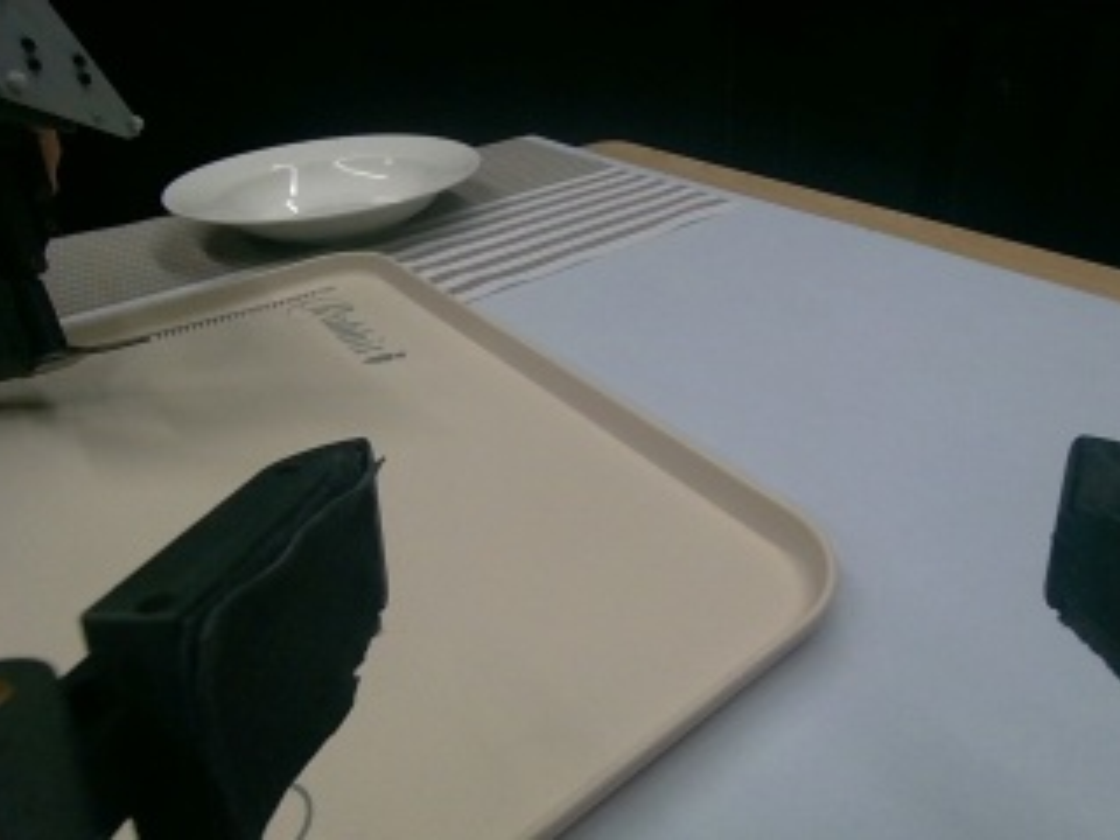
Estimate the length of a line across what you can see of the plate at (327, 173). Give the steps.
True size ~ 20.2 cm
Edge pixels: (162, 203), (469, 177)
Size in pixels = sqrt((469 - 162)**2 + (203 - 177)**2) = 308 px
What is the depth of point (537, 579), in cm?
24.7
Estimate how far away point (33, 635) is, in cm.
23.3
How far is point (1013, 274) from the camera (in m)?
0.448
